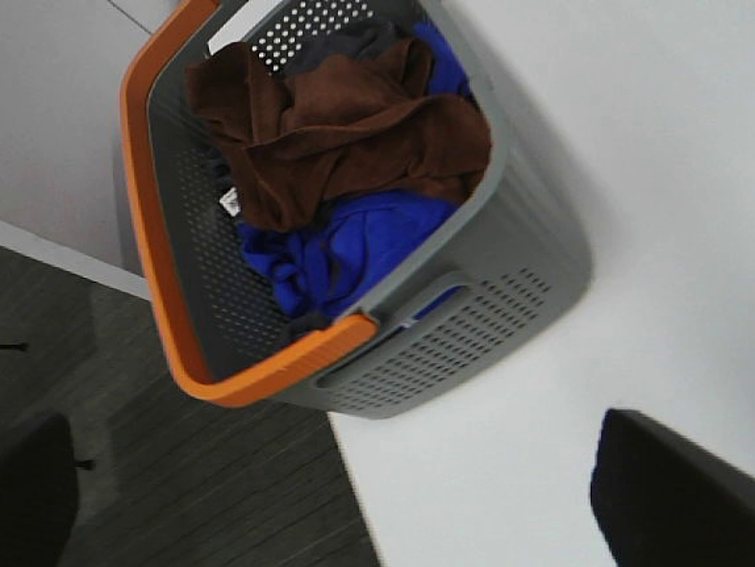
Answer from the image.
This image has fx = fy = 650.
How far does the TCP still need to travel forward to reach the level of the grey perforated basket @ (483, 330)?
Roughly 29.8 cm ahead of the tips.

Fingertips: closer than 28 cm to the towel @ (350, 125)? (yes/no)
No

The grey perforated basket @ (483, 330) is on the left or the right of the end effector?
Easy: right.

